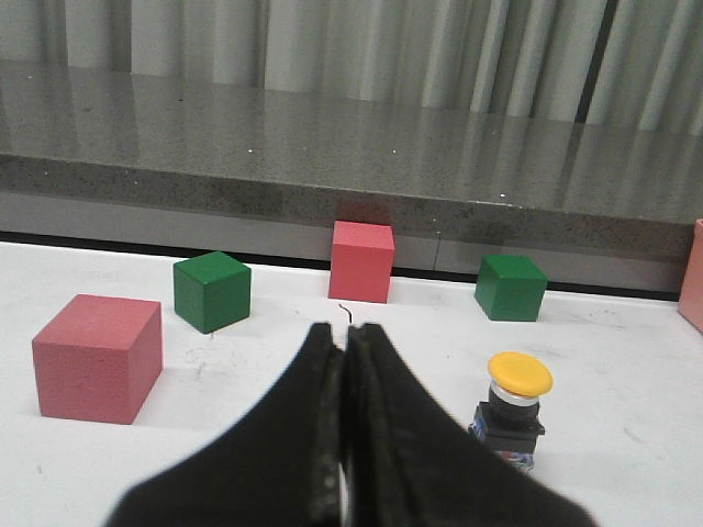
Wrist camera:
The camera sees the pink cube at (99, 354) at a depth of 33.3 centimeters.
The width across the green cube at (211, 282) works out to 6.4 centimeters.
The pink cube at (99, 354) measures 8.5 centimeters across.
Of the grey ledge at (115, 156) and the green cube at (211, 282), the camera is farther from the grey ledge.
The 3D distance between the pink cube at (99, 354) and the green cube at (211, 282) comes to 12.2 centimeters.
